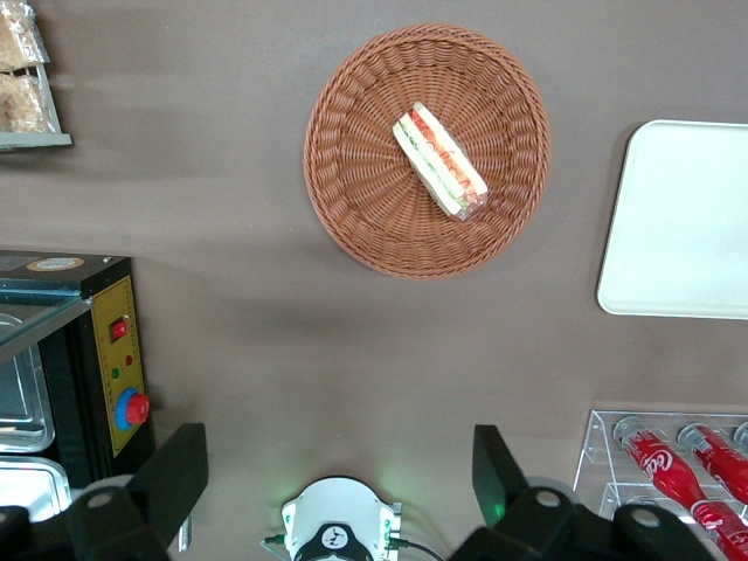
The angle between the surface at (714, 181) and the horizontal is 1 degree.
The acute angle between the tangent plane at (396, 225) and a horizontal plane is 5 degrees.
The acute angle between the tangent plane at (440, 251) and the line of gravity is 42 degrees.
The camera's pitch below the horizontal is 72 degrees.
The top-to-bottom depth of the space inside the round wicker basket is 4.7 cm.
